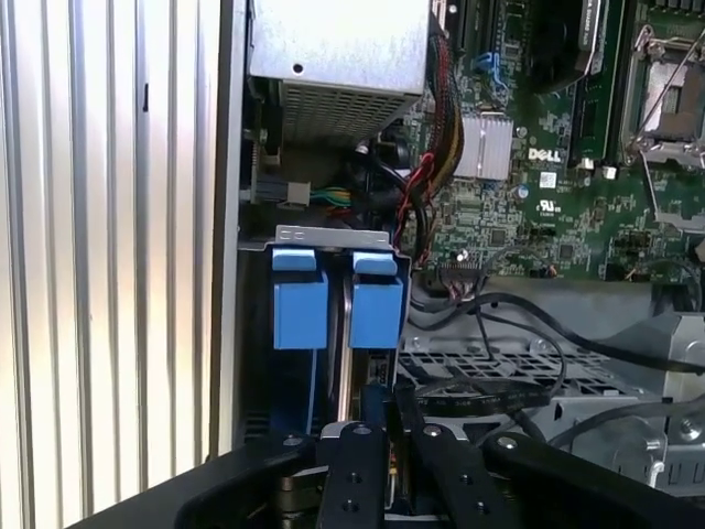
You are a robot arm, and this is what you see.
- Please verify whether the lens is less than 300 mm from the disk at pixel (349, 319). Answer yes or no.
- yes
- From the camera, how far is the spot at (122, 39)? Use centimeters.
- 28.4 cm
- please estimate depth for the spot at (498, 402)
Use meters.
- 0.253 m
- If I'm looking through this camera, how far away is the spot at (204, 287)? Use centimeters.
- 31.3 cm
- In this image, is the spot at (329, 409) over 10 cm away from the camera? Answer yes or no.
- yes
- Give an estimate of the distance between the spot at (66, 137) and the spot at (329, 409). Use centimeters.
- 24.8 cm
